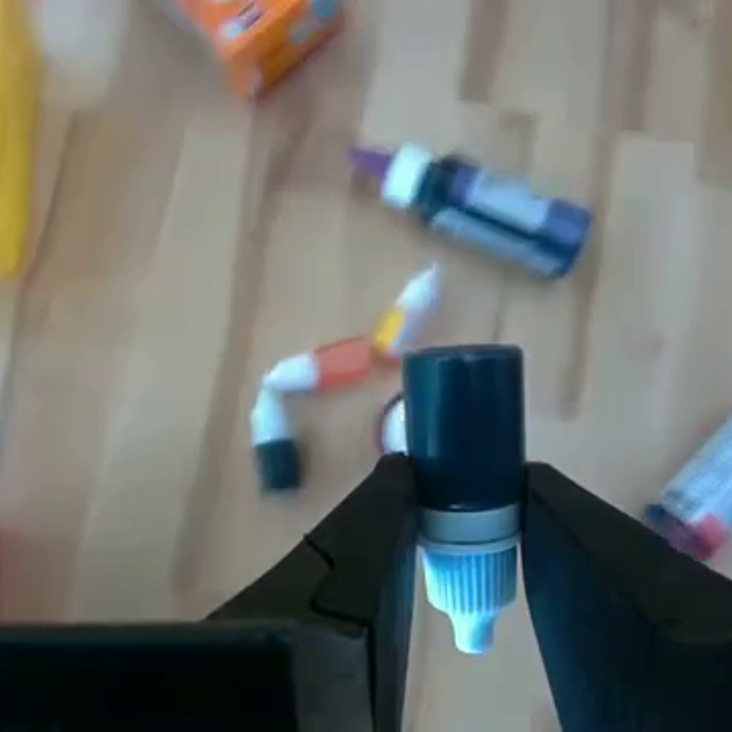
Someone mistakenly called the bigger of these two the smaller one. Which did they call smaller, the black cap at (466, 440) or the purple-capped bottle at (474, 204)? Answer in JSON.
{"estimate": "the purple-capped bottle"}
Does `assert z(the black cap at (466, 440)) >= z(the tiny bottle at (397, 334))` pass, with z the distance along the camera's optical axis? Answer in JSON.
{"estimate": "no"}
